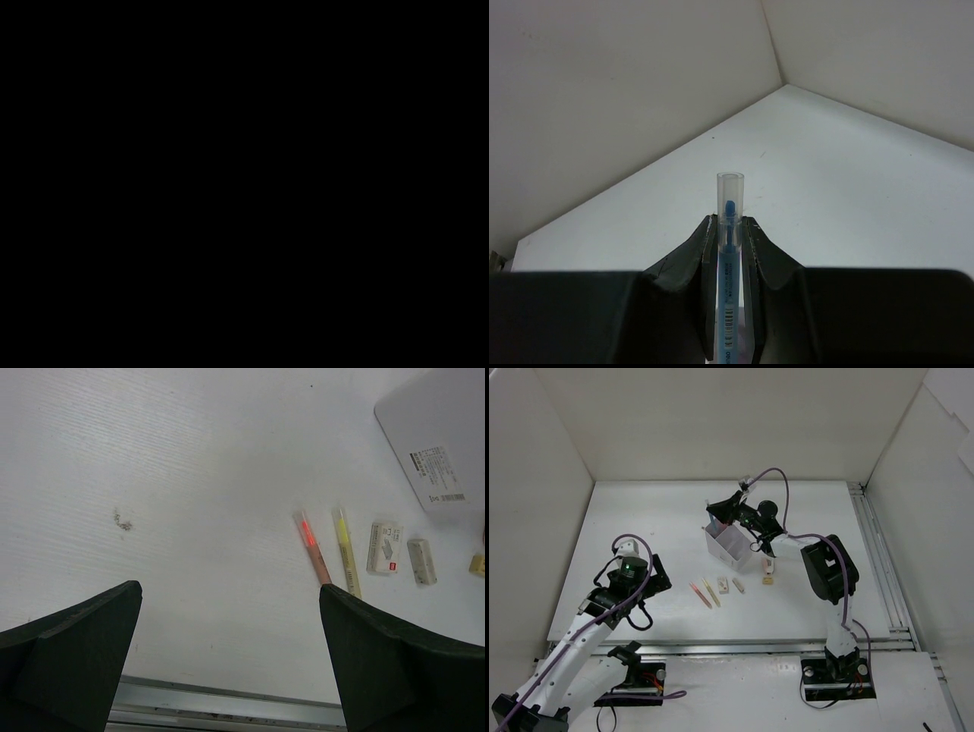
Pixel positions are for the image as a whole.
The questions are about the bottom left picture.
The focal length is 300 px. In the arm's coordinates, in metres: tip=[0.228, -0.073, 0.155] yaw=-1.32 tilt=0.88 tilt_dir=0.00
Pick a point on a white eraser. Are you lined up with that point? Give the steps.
White eraser: pixel (385, 548)
Spot straight below the gripper: (192, 565)
Error right in the picture ≈ 0.207 m
Error up in the picture ≈ 0.017 m
Picture right, in the arm's axes = (cos(yaw), sin(yaw)) = (cos(-1.32), sin(-1.32)) = (0.248, -0.969)
Picture up, in the arm's axes = (-sin(yaw), cos(yaw)) = (0.969, 0.248)
Move = error right × picture right + error up × picture up = 0.207 × (0.248, -0.969) + 0.017 × (0.969, 0.248) = (0.068, -0.196) m
Goal = tip + move = (0.228, -0.073) + (0.068, -0.196) = (0.296, -0.269) m
Length of the move = √(0.068² + (-0.196)²) = 0.207 m
Lined up (within 0.02 m)? 0.207 ≥ 0.02, so no
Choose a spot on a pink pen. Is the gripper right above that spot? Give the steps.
Pink pen: pixel (312, 549)
Spot straight below the gripper: (192, 565)
Error right in the picture ≈ 0.124 m
Error up in the picture ≈ 0.016 m
Picture right, in the arm's axes = (cos(yaw), sin(yaw)) = (cos(-1.32), sin(-1.32)) = (0.248, -0.969)
Picture up, in the arm's axes = (-sin(yaw), cos(yaw)) = (0.969, 0.248)
Move = error right × picture right + error up × picture up = 0.124 × (0.248, -0.969) + 0.016 × (0.969, 0.248) = (0.046, -0.116) m
Goal = tip + move = (0.228, -0.073) + (0.046, -0.116) = (0.274, -0.189) m
Length of the move = √(0.046² + (-0.116)²) = 0.125 m
Lined up (within 0.02 m)? 0.125 ≥ 0.02, so no
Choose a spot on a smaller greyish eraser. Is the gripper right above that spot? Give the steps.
Smaller greyish eraser: pixel (422, 561)
Spot straight below the gripper: (192, 565)
Error right in the picture ≈ 0.257 m
Error up in the picture ≈ 0.001 m
Picture right, in the arm's axes = (cos(yaw), sin(yaw)) = (cos(-1.32), sin(-1.32)) = (0.248, -0.969)
Picture up, in the arm's axes = (-sin(yaw), cos(yaw)) = (0.969, 0.248)
Move = error right × picture right + error up × picture up = 0.257 × (0.248, -0.969) + 0.001 × (0.969, 0.248) = (0.065, -0.249) m
Goal = tip + move = (0.228, -0.073) + (0.065, -0.249) = (0.293, -0.322) m
Length of the move = √(0.065² + (-0.249)²) = 0.257 m
Lined up (within 0.02 m)? 0.257 ≥ 0.02, so no
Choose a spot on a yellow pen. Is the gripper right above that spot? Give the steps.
Yellow pen: pixel (346, 552)
Spot straight below the gripper: (192, 565)
Error right in the picture ≈ 0.164 m
Error up in the picture ≈ 0.012 m
Picture right, in the arm's axes = (cos(yaw), sin(yaw)) = (cos(-1.32), sin(-1.32)) = (0.248, -0.969)
Picture up, in the arm's axes = (-sin(yaw), cos(yaw)) = (0.969, 0.248)
Move = error right × picture right + error up × picture up = 0.164 × (0.248, -0.969) + 0.012 × (0.969, 0.248) = (0.052, -0.156) m
Goal = tip + move = (0.228, -0.073) + (0.052, -0.156) = (0.280, -0.229) m
Length of the move = √(0.052² + (-0.156)²) = 0.164 m
Lined up (within 0.02 m)? 0.164 ≥ 0.02, so no
